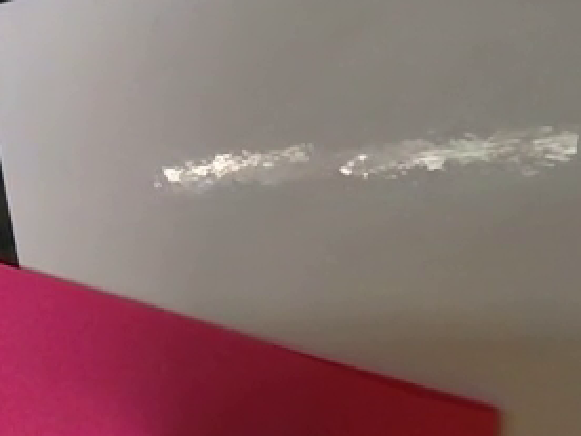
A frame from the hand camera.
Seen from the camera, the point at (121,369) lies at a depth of 10.3 centimeters.
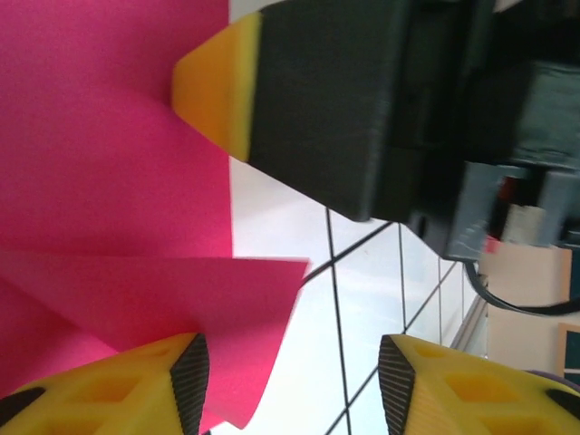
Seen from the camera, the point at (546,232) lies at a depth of 7.6 centimeters.
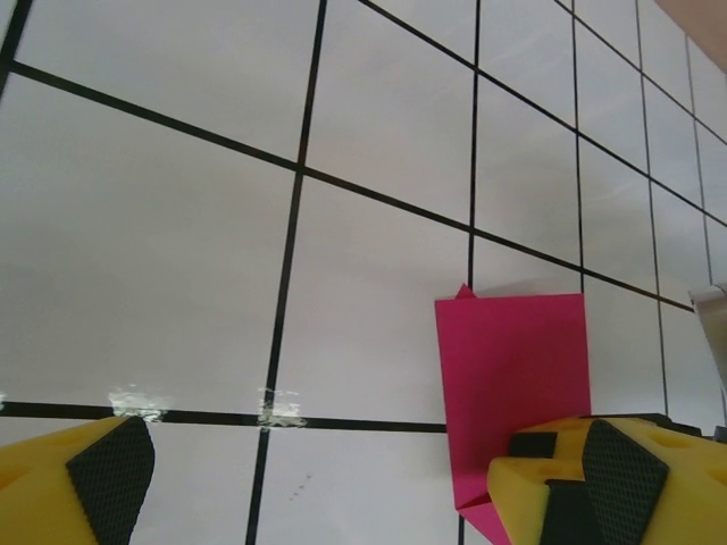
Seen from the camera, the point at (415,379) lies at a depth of 20.0 centimeters.
